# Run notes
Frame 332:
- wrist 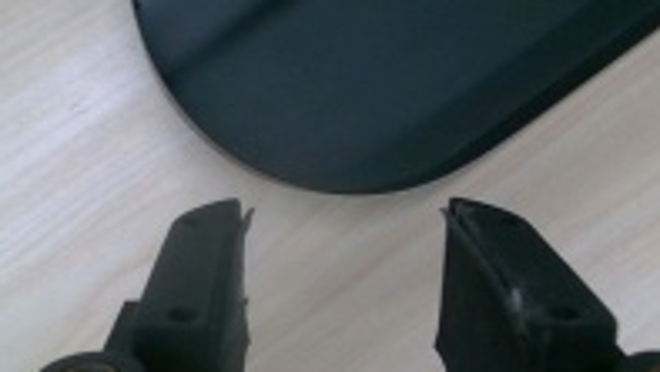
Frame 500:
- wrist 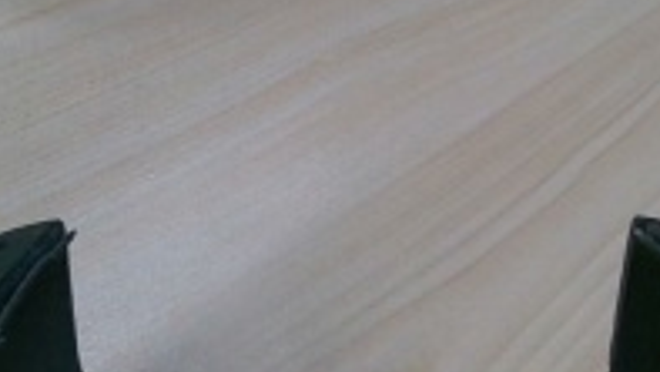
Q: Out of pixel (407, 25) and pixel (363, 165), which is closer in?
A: pixel (363, 165)
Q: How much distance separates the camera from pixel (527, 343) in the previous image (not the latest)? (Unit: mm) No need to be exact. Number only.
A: 77
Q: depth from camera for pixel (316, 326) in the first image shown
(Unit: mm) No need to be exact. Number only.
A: 268
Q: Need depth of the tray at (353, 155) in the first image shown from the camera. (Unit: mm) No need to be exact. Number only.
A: 272
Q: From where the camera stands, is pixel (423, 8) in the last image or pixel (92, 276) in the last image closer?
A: pixel (92, 276) in the last image
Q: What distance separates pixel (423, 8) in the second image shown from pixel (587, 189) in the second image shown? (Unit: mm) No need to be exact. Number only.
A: 70
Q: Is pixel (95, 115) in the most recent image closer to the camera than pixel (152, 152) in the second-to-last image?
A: Yep
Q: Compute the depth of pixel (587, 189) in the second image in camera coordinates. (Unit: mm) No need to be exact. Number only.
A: 201
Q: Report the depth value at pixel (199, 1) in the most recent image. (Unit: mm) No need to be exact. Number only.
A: 192
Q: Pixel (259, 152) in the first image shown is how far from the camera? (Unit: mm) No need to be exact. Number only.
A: 265
